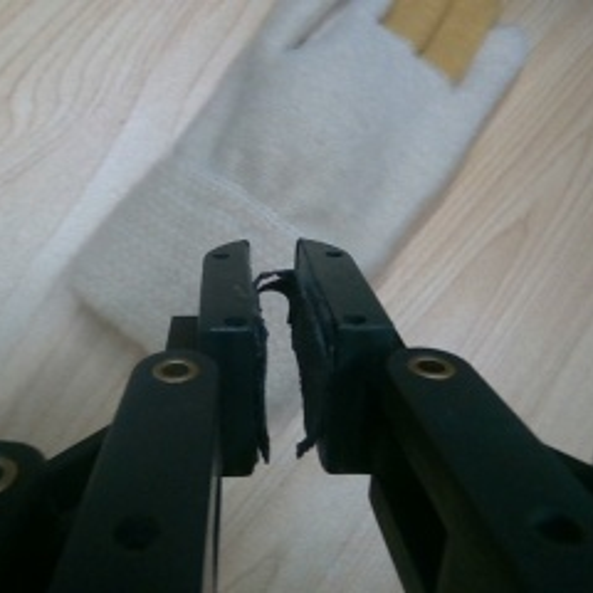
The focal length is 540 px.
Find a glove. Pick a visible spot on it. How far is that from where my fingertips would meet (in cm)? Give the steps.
Where the fingertips would meet: pixel (261, 273), depth ≈ 10.8 cm
Glove: pixel (319, 151), depth ≈ 19.0 cm
Ahead = object depth − fingertip depth = 19.0 − 10.8 = 8.2 cm
Right of the fingertips ≈ 2.4 cm
Down from the fingertips ≈ -4.7 cm
Straight-line distance = √(ahead² + right² + down²) = √(8.2² + 2.4² + (-4.7)²) = 9.8 cm
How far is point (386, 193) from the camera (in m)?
0.189
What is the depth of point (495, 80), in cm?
21.0
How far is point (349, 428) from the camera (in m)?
0.085
